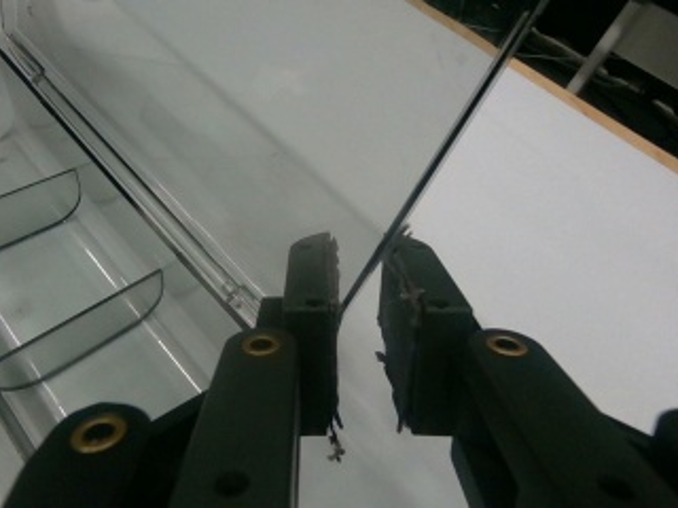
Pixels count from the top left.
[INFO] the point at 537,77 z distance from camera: 16 inches
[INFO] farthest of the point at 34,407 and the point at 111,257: the point at 111,257
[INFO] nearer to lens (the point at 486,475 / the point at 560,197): the point at 486,475
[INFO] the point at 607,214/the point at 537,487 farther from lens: the point at 607,214
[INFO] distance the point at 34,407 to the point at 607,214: 12 inches
